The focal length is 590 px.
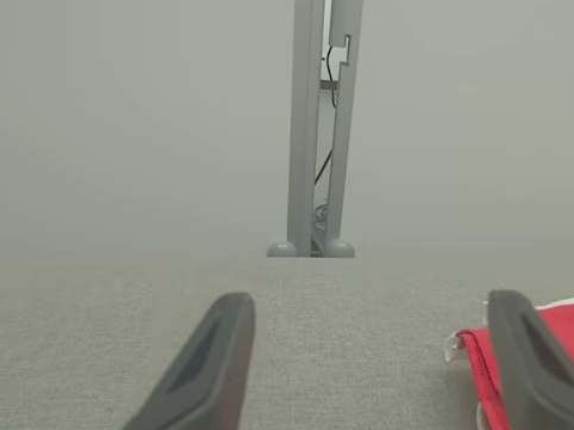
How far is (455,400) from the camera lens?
0.293 m

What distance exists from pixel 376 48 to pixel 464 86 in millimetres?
116

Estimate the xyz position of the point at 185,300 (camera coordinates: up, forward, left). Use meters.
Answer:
(-0.056, 0.394, 0.065)

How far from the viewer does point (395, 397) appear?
295 millimetres

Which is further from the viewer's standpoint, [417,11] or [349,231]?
[349,231]

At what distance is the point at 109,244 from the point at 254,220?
18.2 cm

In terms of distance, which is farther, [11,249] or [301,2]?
[11,249]

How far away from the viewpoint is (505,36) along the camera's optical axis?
2.228 ft

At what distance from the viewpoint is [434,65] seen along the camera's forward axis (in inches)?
27.43

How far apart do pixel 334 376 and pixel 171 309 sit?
0.397 feet

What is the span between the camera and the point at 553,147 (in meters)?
0.726

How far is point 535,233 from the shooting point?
30.43 inches

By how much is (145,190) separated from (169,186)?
0.095ft

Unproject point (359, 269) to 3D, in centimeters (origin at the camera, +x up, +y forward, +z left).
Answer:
(-4.2, 44.7, -5.5)

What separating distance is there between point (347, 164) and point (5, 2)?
0.399 metres

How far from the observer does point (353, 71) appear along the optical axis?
2.299 feet

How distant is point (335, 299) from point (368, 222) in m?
0.389

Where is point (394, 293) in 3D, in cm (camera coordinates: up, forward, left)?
(-5.6, 40.9, -7.5)

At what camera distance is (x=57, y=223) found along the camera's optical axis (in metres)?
0.769

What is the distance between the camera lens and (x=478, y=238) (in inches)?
30.61
